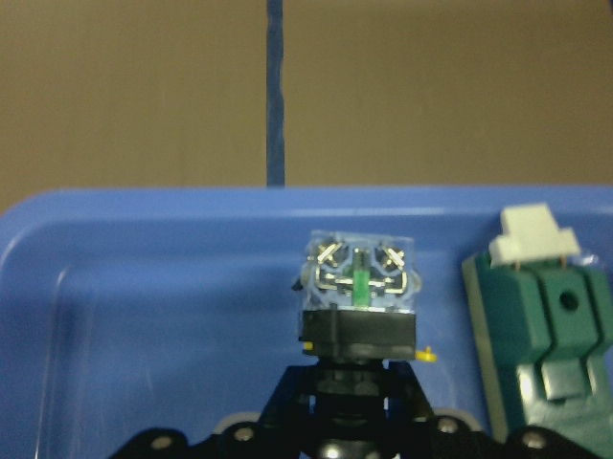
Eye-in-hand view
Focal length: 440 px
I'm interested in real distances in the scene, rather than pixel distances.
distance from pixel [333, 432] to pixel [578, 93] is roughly 11.2 inches
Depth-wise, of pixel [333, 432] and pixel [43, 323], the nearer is pixel [333, 432].
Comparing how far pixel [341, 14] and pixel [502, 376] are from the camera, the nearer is pixel [502, 376].
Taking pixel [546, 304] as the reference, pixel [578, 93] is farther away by 4.0 inches.
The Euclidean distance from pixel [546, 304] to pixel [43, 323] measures 8.7 inches.
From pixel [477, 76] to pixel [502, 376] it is 7.4 inches.
